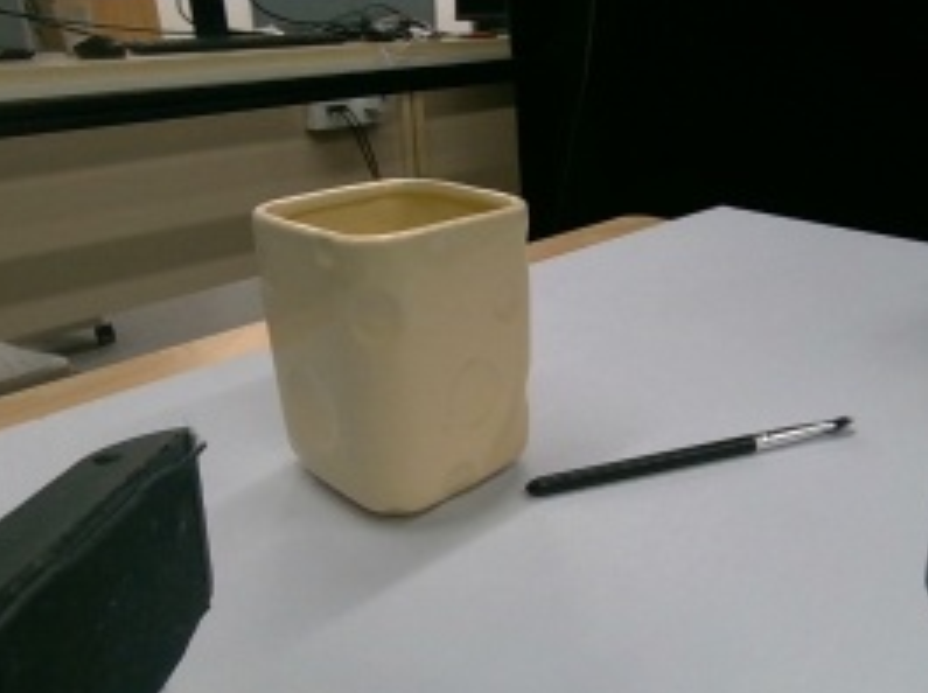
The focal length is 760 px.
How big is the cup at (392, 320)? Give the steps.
Actual span ≈ 13.8 cm
Opposite edges: (389, 179), (398, 512)
Span in the image = sqrt((398 - 389)^2 + (512 - 179)^2) = 333 px
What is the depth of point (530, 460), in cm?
32.7
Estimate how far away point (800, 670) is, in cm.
21.8
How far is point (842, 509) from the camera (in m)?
0.286
